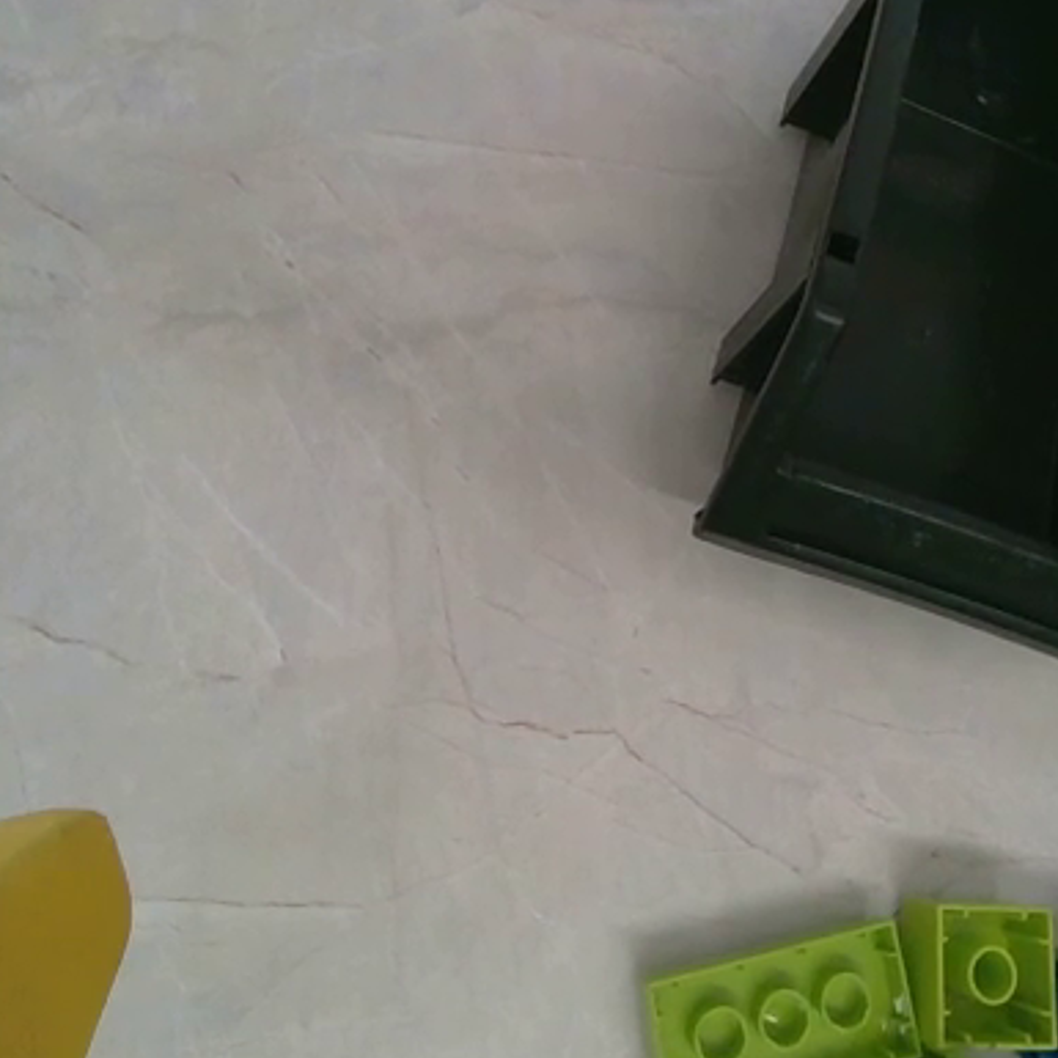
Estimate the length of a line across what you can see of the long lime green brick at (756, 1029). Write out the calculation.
Actual size ≈ 6.3 cm
Edges: (655, 1056), (907, 990)
Size in the image = √((907 - 655)² + (1056 - 990)²) = 260 px
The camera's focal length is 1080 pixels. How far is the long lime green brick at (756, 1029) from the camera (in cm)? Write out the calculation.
Distance from the camera = focal length · actual size / size in the image = 1080 · 6.3 / 260 = 26.2 cm
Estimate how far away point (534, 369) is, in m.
0.291
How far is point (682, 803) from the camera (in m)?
0.270
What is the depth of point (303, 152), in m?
0.291
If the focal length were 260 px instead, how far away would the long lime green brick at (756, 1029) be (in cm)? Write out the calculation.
Distance from the camera = focal length · actual size / size in the image = 260 · 6.3 / 260 = 6.3 cm
